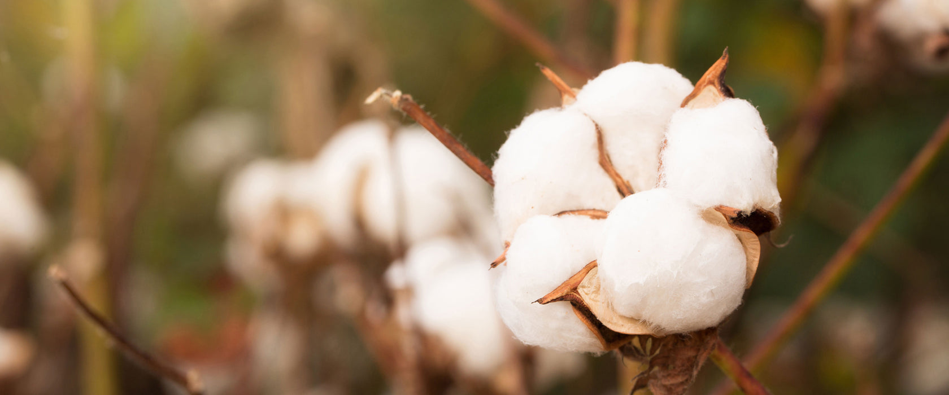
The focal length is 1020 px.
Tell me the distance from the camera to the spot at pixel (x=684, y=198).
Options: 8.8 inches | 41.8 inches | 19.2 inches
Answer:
8.8 inches
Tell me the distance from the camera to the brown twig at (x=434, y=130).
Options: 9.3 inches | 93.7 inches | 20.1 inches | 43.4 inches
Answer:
9.3 inches
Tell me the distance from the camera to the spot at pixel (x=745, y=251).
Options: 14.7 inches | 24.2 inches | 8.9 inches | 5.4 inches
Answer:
8.9 inches
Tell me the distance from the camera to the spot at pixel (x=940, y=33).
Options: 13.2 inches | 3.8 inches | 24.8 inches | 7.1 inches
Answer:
13.2 inches
